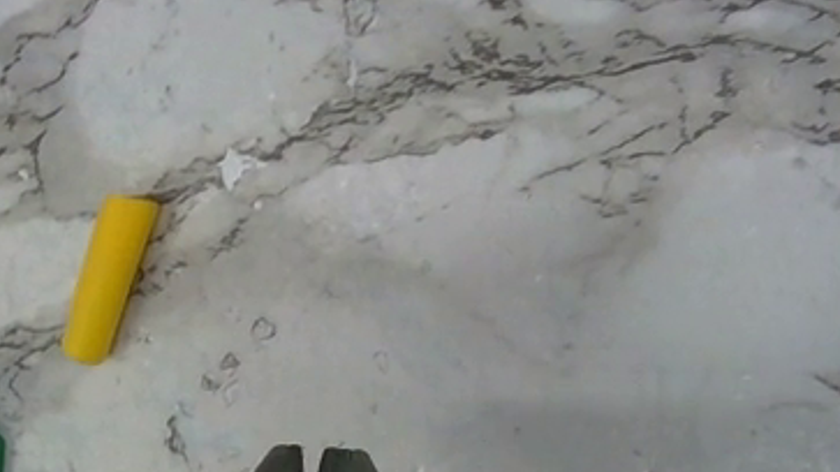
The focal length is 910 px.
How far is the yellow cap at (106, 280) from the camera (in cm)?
21.6
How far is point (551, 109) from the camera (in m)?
0.186
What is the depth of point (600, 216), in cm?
18.6
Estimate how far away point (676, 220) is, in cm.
18.2
